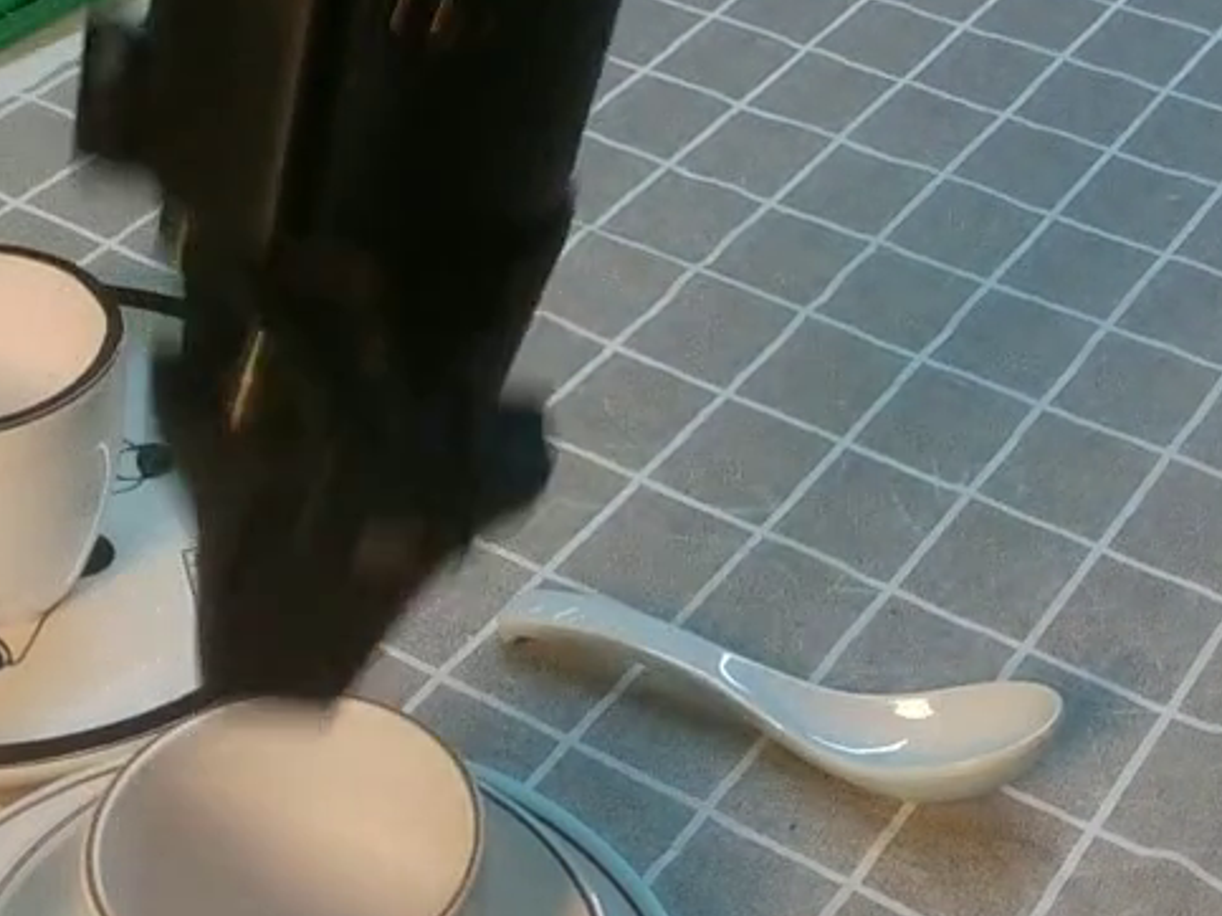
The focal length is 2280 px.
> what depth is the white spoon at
I'd estimate 539 mm.
